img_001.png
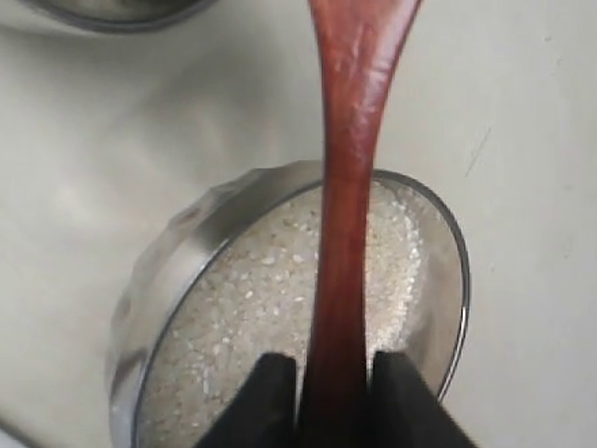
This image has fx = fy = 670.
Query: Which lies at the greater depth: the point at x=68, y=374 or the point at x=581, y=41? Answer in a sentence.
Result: Between the point at x=68, y=374 and the point at x=581, y=41, the more distant from the lens is the point at x=581, y=41.
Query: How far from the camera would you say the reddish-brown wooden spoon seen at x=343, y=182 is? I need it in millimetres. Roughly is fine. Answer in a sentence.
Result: From the lens, the reddish-brown wooden spoon seen at x=343, y=182 is about 101 millimeters away.
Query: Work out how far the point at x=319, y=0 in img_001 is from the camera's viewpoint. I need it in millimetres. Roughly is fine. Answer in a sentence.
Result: From where the picture was taken, the point at x=319, y=0 in img_001 is about 98 millimeters away.
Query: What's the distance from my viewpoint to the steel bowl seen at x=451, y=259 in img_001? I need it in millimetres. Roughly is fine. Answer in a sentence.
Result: The distance between the lens and the steel bowl seen at x=451, y=259 in img_001 is 253 millimeters.
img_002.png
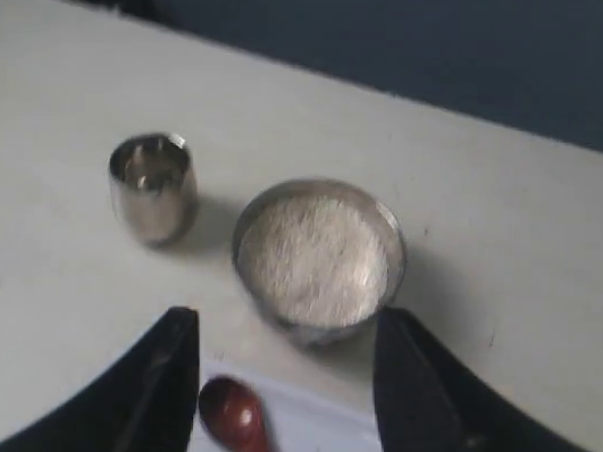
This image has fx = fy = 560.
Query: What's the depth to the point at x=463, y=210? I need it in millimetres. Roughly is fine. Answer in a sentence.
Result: From the viewpoint of this photo, the point at x=463, y=210 is 564 millimeters away.
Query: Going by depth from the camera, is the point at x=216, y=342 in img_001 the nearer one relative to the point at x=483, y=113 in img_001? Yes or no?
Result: Yes
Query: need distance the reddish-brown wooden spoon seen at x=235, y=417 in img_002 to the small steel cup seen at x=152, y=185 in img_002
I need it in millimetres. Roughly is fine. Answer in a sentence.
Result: The distance from the reddish-brown wooden spoon seen at x=235, y=417 in img_002 to the small steel cup seen at x=152, y=185 in img_002 is 204 millimeters.
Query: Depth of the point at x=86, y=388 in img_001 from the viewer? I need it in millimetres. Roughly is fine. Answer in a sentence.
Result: The distance from the camera to the point at x=86, y=388 in img_001 is 245 millimeters.
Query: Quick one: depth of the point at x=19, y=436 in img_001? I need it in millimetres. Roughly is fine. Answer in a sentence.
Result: From the lens, the point at x=19, y=436 in img_001 is about 235 millimeters away.
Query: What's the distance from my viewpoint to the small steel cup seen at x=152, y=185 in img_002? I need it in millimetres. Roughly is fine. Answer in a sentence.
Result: The range from the camera to the small steel cup seen at x=152, y=185 in img_002 is 485 millimeters.
